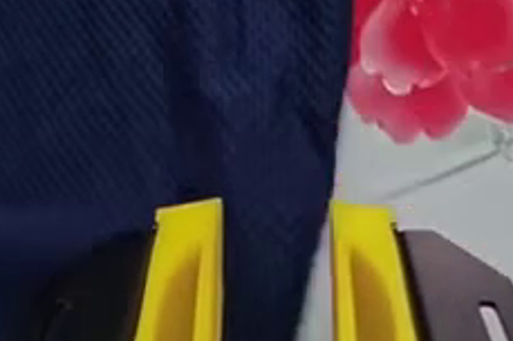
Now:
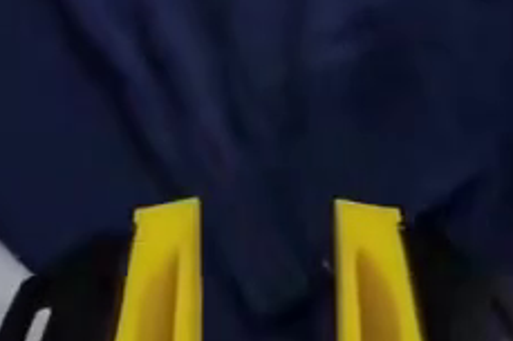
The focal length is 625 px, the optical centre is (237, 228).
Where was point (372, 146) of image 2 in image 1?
out of view
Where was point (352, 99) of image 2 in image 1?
out of view
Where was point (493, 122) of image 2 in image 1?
out of view
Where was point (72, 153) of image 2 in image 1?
out of view
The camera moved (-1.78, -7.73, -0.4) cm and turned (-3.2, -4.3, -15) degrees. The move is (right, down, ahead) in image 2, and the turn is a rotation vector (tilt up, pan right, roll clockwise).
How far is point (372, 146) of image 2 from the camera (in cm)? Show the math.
Match in image 1: out of view, so can't triangulate
Estimated depth: about 22.1 cm
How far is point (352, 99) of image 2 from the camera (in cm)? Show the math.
Match in image 1: out of view, so can't triangulate
Estimated depth: about 22.4 cm
